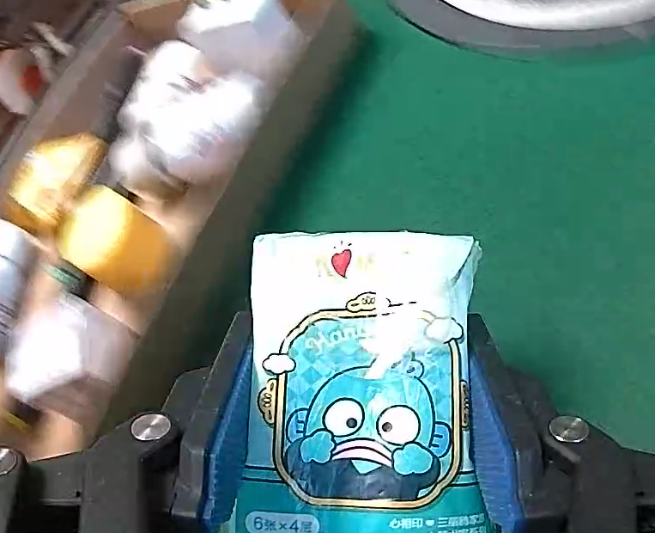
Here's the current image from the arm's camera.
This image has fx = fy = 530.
**Question:** In this image, which is closer: the surface at 496,415 or the surface at 17,229?
**Answer:** In the comparison between the surface at 496,415 and the surface at 17,229, the closer to the camera is the surface at 496,415.

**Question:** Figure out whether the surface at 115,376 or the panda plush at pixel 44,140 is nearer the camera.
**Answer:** I don't see any panda plush in this image.

**Question:** Locate a cartoon fish and estimate the distance from the camera (mm).
**Answer:** 362,396, 105 mm

